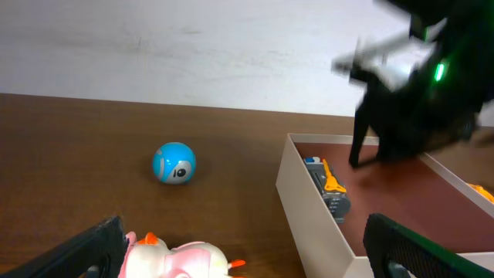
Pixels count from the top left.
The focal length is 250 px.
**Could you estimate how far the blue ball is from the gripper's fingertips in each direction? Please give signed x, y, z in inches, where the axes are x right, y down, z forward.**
(-3.8, -0.3, 9.3)

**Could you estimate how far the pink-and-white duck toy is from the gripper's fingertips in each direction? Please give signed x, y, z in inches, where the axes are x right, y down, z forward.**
(-1.7, 2.7, 4.6)

